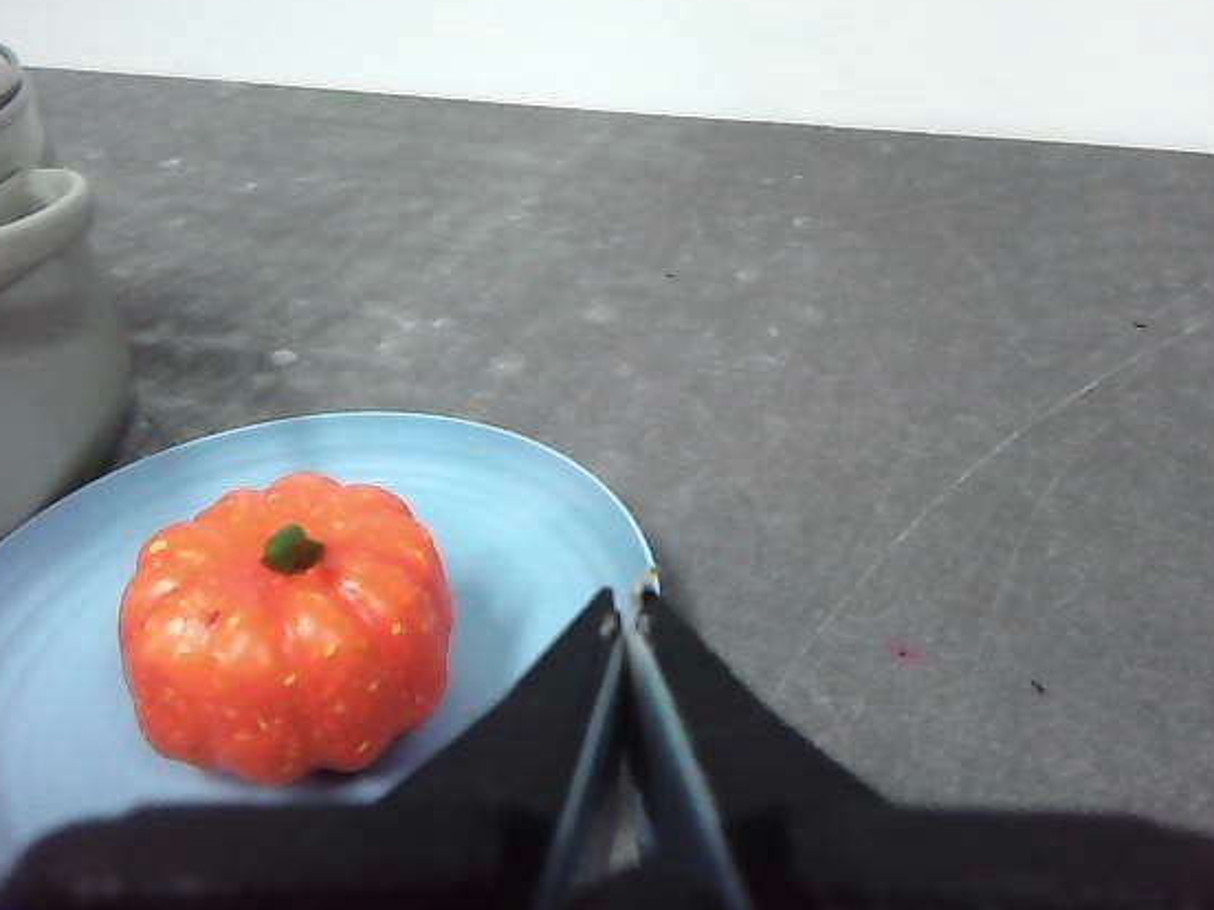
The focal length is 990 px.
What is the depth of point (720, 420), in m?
0.400
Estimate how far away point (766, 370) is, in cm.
43.3
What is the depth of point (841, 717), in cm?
27.4
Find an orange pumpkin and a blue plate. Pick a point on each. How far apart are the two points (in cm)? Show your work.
Orange pumpkin: pixel (284, 612), depth ~ 22.9 cm
Blue plate: pixel (25, 741), depth ~ 26.2 cm
Offset in the image plane ~ 8.9 cm
Depth offset = 26.2 - 22.9 = 3.3 cm
Total distance = sqrt(offset in the image plane**2 + depth offset**2) = sqrt(8.9**2 + 3.3**2) = 9.5 cm
